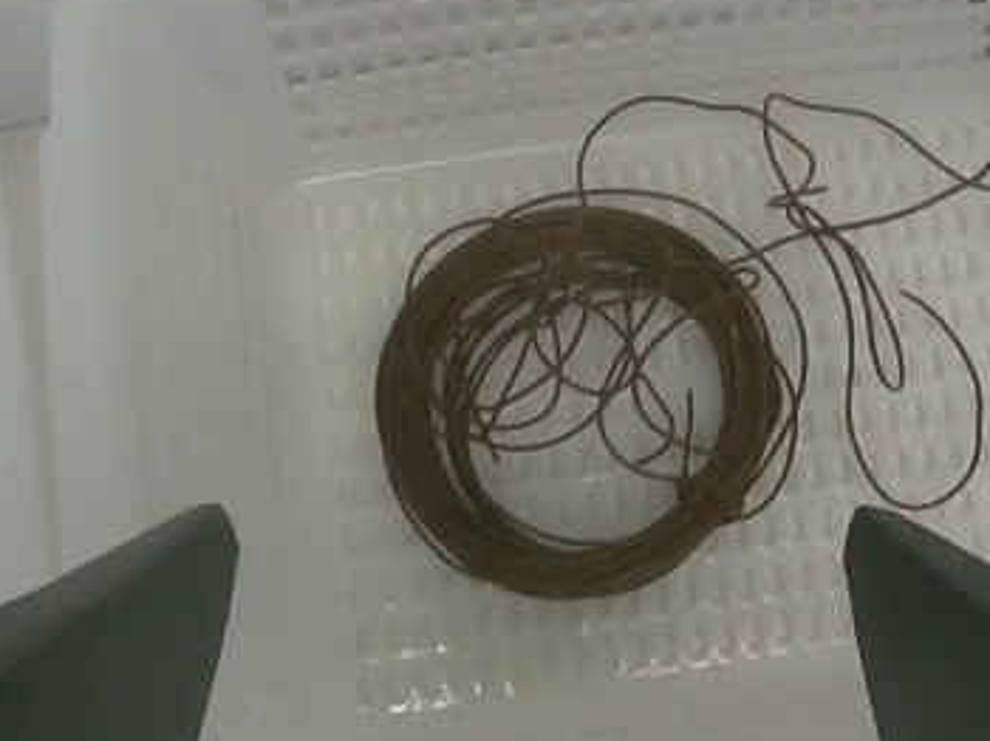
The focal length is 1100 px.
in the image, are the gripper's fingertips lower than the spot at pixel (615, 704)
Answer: No.
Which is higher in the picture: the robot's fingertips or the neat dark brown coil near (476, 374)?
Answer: In the picture, the neat dark brown coil near (476, 374) appears higher than the robot's fingertips.
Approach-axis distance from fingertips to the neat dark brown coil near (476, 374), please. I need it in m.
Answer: About 0.161 metres.
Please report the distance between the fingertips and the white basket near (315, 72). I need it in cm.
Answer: 24.4 centimetres.
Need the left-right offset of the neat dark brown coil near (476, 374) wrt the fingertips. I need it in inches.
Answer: Best guess: 0.8 inches to the left.
